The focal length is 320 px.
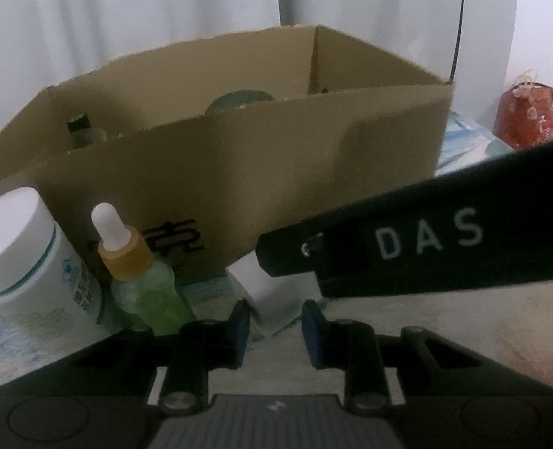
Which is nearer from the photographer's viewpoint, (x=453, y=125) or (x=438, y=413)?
(x=438, y=413)

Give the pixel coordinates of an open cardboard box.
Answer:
(229, 178)

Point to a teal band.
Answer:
[35,270]

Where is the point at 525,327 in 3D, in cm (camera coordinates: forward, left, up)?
(14.3, -15.3, -6.3)

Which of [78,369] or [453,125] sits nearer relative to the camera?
[78,369]

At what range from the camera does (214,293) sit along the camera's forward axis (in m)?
0.201

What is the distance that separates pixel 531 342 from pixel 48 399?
225 millimetres

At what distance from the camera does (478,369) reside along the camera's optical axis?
6.0cm

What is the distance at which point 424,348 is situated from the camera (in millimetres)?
77

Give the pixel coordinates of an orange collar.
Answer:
(126, 258)

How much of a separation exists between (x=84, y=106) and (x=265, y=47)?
0.197 metres

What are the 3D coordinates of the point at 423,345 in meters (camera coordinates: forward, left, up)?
(0.078, -0.041, -0.034)

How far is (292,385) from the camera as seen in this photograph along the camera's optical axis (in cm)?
14.9

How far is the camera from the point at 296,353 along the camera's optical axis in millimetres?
162

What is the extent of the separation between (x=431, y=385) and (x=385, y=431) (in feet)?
0.061

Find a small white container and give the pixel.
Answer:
(272,304)

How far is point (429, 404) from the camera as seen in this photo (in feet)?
0.174

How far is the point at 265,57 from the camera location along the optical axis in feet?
0.975

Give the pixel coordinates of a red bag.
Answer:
[526, 114]

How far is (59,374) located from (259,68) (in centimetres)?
32.0

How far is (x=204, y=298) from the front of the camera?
199mm
